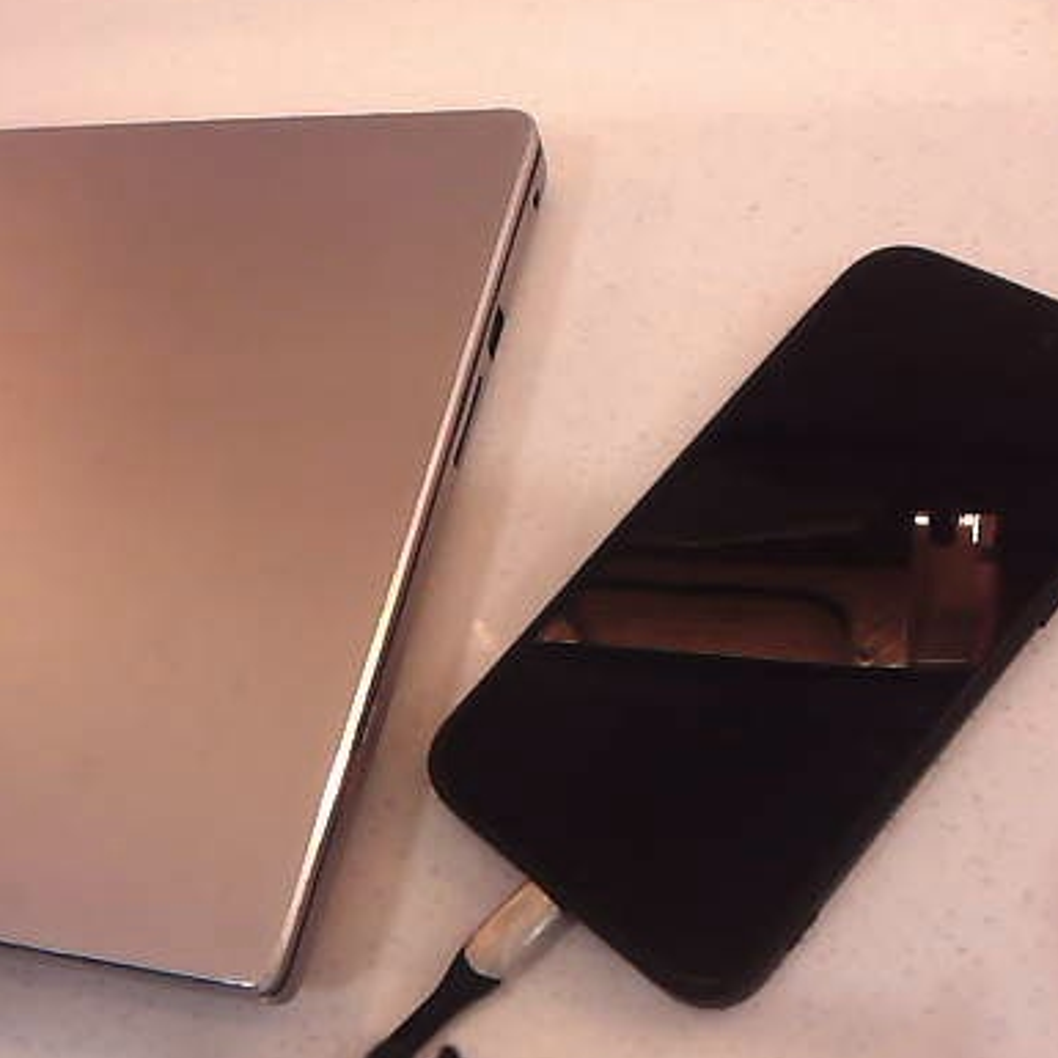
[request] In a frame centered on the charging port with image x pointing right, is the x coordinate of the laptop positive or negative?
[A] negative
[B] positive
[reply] A
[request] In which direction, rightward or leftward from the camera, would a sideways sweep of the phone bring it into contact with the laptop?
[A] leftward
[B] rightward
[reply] A
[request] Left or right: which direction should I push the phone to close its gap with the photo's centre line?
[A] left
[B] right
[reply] A
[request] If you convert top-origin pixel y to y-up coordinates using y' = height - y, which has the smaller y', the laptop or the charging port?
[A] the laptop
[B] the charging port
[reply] B
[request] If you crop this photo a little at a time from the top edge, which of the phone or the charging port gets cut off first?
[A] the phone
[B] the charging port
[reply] A
